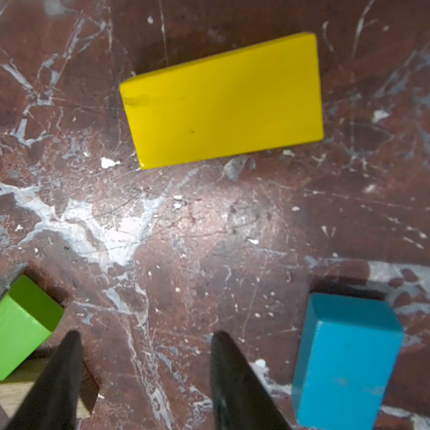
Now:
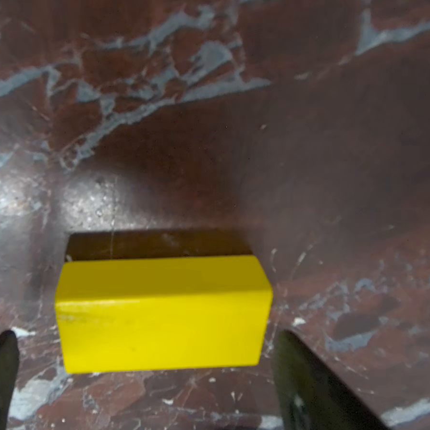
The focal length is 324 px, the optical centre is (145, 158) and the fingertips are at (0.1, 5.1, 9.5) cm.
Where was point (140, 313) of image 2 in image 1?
[191, 84]
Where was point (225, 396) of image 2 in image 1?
[315, 231]
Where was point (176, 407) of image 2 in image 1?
[263, 249]
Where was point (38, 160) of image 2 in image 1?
out of view
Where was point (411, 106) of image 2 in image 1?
out of view
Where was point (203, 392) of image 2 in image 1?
[289, 227]
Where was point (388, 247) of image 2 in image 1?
out of view
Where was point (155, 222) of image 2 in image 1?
[198, 18]
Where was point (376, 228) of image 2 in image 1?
out of view
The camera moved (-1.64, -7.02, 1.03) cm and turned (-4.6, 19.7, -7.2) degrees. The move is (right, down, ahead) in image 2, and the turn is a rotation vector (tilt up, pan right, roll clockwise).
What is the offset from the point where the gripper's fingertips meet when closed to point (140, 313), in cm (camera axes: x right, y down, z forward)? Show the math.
In image 1: (191, 84)
Lens distortion: small
With the camera's turn undone = (191, 84) rotated by (4.6, -19.7, 7.2) degrees = (89, 55)
Parallax in y = 55 - 313 = -258 px
Pixels from centre = 55 - 158 = -103 px
Depth = (focal length · move down - pixels from centre · move ahead) / parallax = (324 · (-7.02) - (-103) · 1.03) / (-258) = (-2274.48 - (-106.09)) / (-258) = -2168.39 / (-258) = 8.4 cm
Right of the camera ≈ -0.1 cm
Down from the camera ≈ 3.7 cm
From the fingertips = (right, down, depth) - fingertips = (-0.1, 3.7, 8.4) - (0.1, 5.1, 9.5) = (-0.2, -1.4, -1.1) cm
Between the fingers? maybe
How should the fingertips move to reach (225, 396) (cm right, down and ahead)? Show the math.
In image 1: (315, 231)
Lens distortion: small
With the camera's turn undone = (315, 231) rotated by (4.6, -19.7, 7.2) degrees = (182, 210)
Parallax in y = 210 - 396 = -186 px
Pixels from centre = 210 - 158 = 52 px
Depth = (focal length · move down - pixels from centre · move ahead) / parallax = (324 · (-7.02) - 52 · 1.03) / (-186) = (-2274.48 - 53.56) / (-186) = -2328.04 / (-186) = 12.5 cm
Right of the camera ≈ 3.1 cm
Down from the camera ≈ 8.5 cm
From the fingertips = (right, down, depth) - fingertips = (3.1, 8.5, 12.5) - (0.1, 5.1, 9.5) = (3.0, 3.4, 3.0) cm
Between the fingers? no
